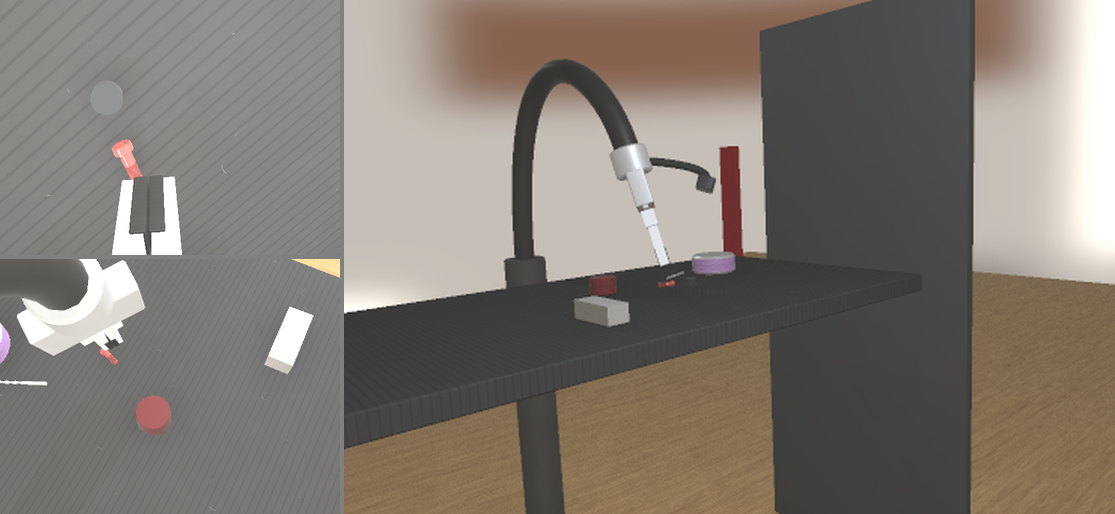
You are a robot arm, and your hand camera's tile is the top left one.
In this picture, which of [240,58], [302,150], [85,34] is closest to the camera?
[85,34]

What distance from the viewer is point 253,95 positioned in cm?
17.7

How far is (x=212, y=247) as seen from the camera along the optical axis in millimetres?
210

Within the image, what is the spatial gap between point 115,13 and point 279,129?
13.3 centimetres

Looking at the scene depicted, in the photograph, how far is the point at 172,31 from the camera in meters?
0.15

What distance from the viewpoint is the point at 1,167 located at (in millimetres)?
160

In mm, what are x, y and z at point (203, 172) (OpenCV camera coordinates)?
(24, 32, 188)

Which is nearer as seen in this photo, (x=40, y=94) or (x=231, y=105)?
(x=40, y=94)

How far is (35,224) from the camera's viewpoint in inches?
6.90

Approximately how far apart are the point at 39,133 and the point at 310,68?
18.0cm

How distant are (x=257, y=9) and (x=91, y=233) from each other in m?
0.18

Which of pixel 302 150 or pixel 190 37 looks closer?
pixel 190 37

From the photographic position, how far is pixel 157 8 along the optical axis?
0.15m

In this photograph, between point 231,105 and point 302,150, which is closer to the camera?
point 231,105

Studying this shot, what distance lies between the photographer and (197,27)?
15.7 cm

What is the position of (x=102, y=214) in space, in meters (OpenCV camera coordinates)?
(-0.046, 0.060, 0.182)

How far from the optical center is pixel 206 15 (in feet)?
0.51

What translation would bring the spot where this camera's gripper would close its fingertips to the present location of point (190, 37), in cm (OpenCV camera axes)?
(2.2, -8.6, 2.2)

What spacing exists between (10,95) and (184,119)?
0.337 ft

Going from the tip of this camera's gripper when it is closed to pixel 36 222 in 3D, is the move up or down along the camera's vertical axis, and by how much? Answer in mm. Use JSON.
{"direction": "down", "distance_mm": 31}

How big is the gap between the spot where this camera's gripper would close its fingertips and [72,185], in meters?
0.06

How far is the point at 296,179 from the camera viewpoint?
20.5cm

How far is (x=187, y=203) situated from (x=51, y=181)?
94 mm

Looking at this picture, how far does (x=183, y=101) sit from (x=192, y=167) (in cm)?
4.8

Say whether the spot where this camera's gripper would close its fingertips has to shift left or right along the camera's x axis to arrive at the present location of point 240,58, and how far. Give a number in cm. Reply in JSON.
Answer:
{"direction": "right", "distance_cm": 5.5}

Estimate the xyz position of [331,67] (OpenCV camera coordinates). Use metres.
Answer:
(0.111, -0.041, 0.182)

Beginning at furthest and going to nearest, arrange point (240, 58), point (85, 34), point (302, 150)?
1. point (302, 150)
2. point (240, 58)
3. point (85, 34)
